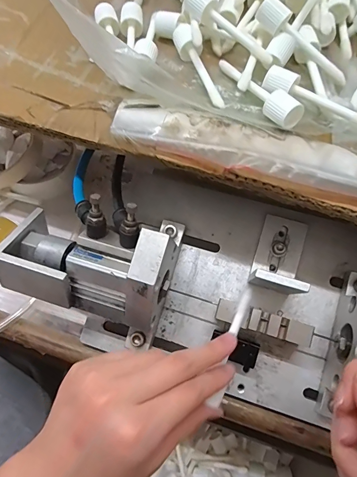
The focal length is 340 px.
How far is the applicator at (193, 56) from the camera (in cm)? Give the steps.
Endpoints: (178, 23), (215, 107)
Physical size ~ 6.9 cm
Apparent size = sqrt((215 - 178)**2 + (107 - 23)**2) = 92 px
Depth = focal length * physical size / apparent size = 340 * 6.9 / 92 = 25.5 cm
